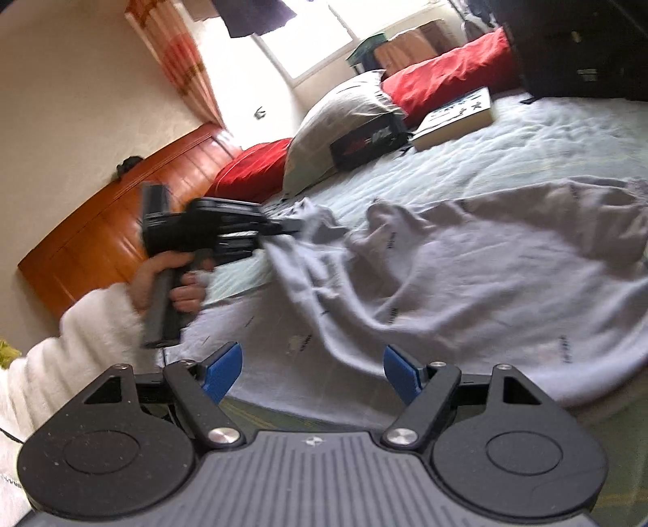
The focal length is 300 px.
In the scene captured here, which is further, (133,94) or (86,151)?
(133,94)

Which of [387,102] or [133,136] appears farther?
[133,136]

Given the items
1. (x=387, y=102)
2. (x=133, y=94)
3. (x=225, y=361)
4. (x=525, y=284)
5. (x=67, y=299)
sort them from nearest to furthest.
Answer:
(x=225, y=361), (x=525, y=284), (x=387, y=102), (x=67, y=299), (x=133, y=94)

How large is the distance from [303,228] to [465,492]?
0.366 m

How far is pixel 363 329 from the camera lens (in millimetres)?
221

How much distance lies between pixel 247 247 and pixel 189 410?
319 millimetres

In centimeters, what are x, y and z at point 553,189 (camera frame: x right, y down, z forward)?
(19.9, -7.5, 18.6)

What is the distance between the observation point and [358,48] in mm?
1546

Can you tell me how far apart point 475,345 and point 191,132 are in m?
1.949

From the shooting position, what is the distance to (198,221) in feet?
0.955

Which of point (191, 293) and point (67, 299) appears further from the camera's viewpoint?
point (67, 299)

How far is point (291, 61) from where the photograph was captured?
7.646 feet

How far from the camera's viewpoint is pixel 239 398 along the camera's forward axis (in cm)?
26.4

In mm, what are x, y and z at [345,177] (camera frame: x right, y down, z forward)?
(76, -253, 721)

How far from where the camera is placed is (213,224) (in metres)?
0.299

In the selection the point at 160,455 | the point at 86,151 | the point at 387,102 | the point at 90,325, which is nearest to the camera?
the point at 160,455

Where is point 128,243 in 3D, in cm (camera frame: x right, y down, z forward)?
(-89.0, -16.9, 124.0)

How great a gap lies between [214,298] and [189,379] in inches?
19.06

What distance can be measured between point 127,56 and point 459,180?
2207 millimetres

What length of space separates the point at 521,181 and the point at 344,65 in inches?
100.95

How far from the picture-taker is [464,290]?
0.199 m

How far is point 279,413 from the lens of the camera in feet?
0.746

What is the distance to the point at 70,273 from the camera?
1.021 metres
